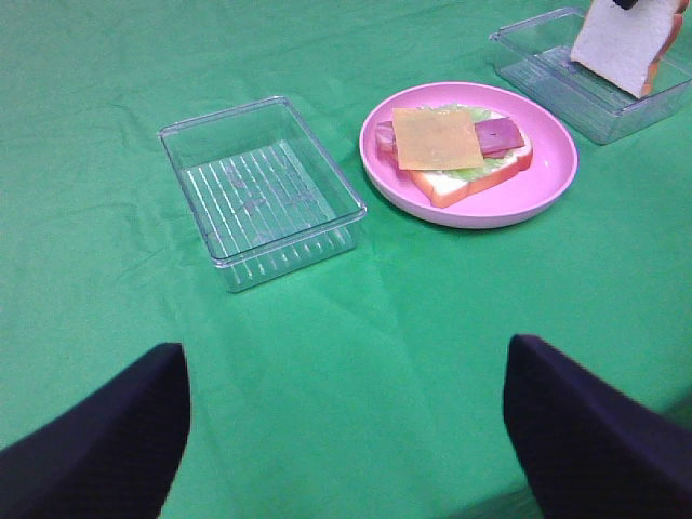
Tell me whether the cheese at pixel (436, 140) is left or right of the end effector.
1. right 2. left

1.

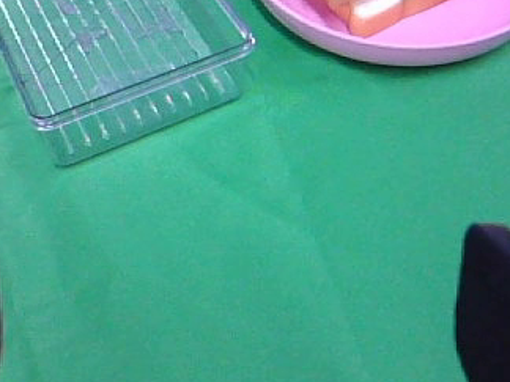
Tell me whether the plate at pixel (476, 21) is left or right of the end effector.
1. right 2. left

1.

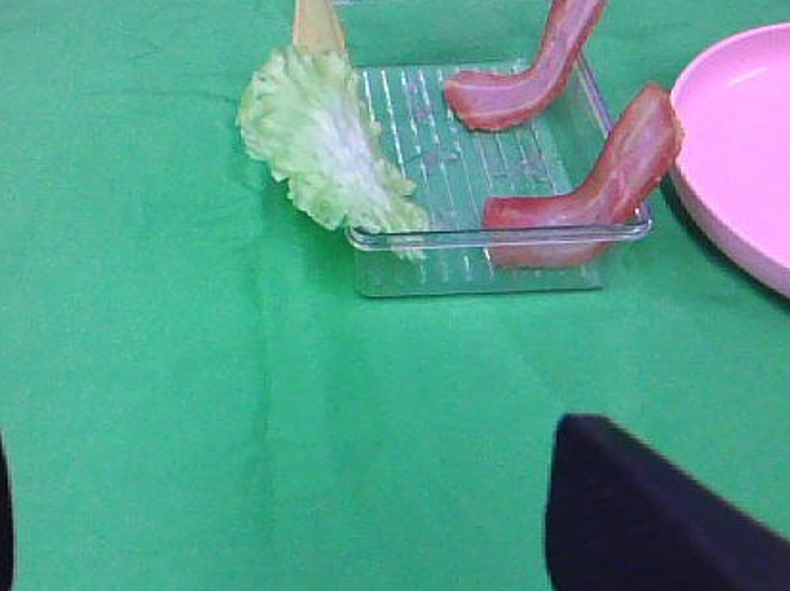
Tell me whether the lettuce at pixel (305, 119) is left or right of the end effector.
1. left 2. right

2.

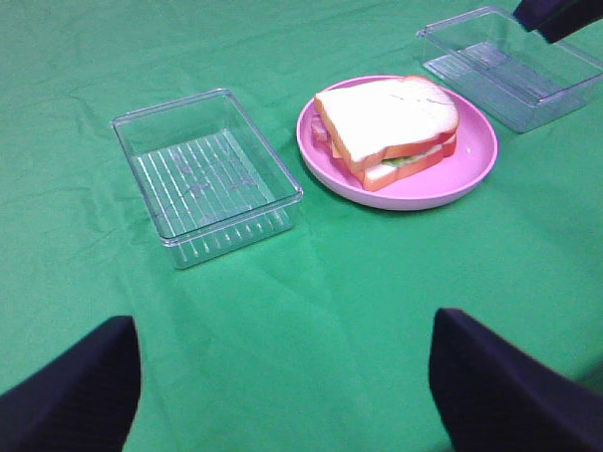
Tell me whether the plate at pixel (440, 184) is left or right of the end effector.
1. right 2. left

1.

